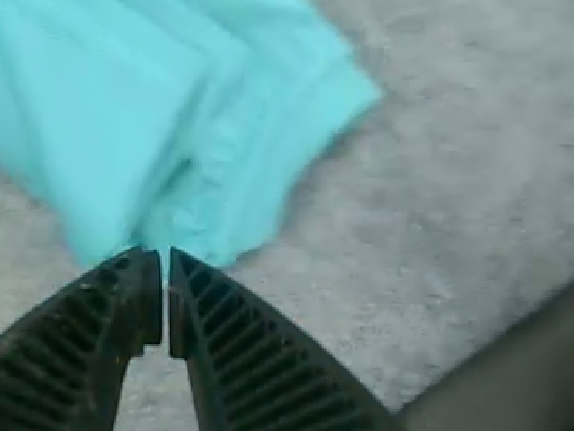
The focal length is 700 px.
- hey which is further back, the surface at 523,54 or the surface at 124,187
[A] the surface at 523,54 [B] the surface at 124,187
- [A] the surface at 523,54
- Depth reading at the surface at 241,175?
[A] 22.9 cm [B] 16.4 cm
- [A] 22.9 cm
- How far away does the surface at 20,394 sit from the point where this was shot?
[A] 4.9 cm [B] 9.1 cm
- [B] 9.1 cm
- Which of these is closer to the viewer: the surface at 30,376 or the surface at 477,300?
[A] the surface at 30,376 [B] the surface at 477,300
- [A] the surface at 30,376
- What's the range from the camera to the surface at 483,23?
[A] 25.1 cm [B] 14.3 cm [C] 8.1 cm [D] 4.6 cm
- [A] 25.1 cm
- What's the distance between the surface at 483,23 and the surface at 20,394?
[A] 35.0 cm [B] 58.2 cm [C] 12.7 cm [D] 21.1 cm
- [D] 21.1 cm
